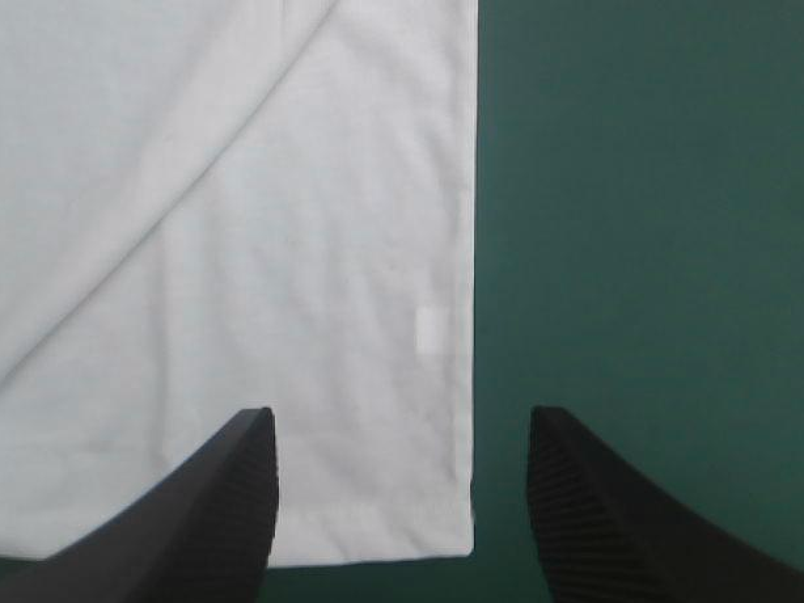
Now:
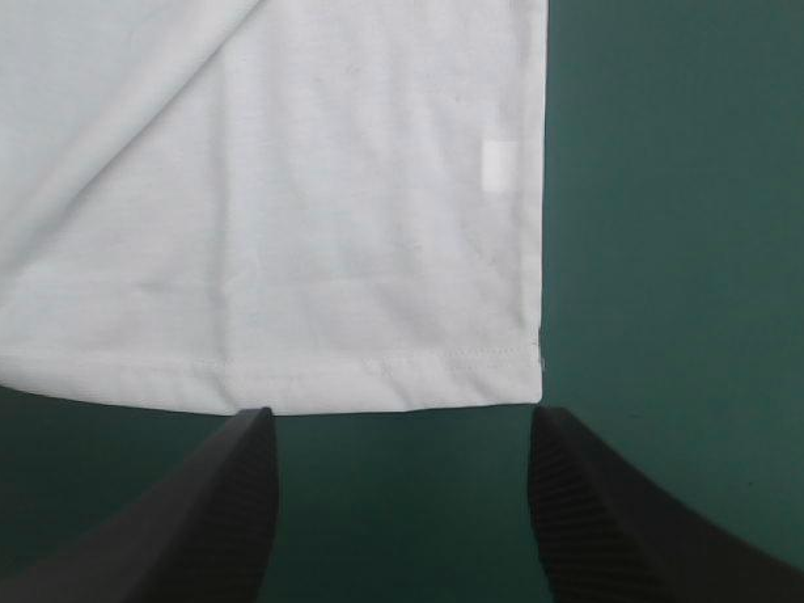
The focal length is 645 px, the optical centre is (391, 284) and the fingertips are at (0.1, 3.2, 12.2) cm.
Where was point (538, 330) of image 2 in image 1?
[470, 486]
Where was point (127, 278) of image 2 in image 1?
[68, 440]
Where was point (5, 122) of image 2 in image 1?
out of view
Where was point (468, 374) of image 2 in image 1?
[403, 527]
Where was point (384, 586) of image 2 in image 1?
out of view
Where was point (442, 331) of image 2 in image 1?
[379, 485]
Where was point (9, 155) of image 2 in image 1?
out of view
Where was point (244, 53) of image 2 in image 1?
[183, 225]
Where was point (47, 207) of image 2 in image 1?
out of view
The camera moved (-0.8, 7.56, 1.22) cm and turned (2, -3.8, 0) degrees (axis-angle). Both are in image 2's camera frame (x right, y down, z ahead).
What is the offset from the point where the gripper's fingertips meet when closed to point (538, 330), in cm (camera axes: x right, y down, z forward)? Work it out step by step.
Same point in image 1: (470, 486)
Lens distortion: small
Corrected for the turn = (470, 486) rotated by (-2, 3.8, 0) degrees = (515, 513)
Shift in y = 513 - 330 = 183 px
Pixels from centre = 513 - 284 = 229 px
Depth = (focal length * move down - pixels from centre * move ahead) / shift = (645 * 7.56 - 229 * 1.22) / 183 = (4876.2 - 279.38) / 183 = 4596.82 / 183 = 25.1 cm
Right of the camera = (x - centre x) * depth / focal length = (538 - 391) * 25.1 / 645 = 5.7 cm
Down from the camera = (y - centre y) * depth / focal length = (330 - 284) * 25.1 / 645 = 1.8 cm
Offset = (right, down, depth) - fingertips = (5.7, 1.8, 25.1) - (0.1, 3.2, 12.2) = (5.6, -1.4, 12.9) cm
Would the fingertips close on that exact spot? no
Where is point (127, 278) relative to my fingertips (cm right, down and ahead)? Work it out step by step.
Same point in image 1: (68, 440)
Lens distortion: small
Corrected for the turn = (68, 440) rotated by (-2, 3.8, 0) degrees = (117, 459)
Shift in y = 459 - 278 = 181 px
Pixels from centre = 459 - 284 = 175 px
Depth = (focal length * move down - pixels from centre * move ahead) / shift = (645 * 7.56 - 175 * 1.22) / 181 = (4876.2 - 213.5) / 181 = 4662.7 / 181 = 25.8 cm
Right of the camera = (x - centre x) * depth / focal length = (127 - 391) * 25.8 / 645 = -10.6 cm
Down from the camera = (y - centre y) * depth / focal length = (278 - 284) * 25.8 / 645 = -0.2 cm
Offset = (right, down, depth) - fingertips = (-10.6, -0.2, 25.8) - (0.1, 3.2, 12.2) = (-10.7, -3.4, 13.6) cm
Would the fingertips close on that exact spot? no
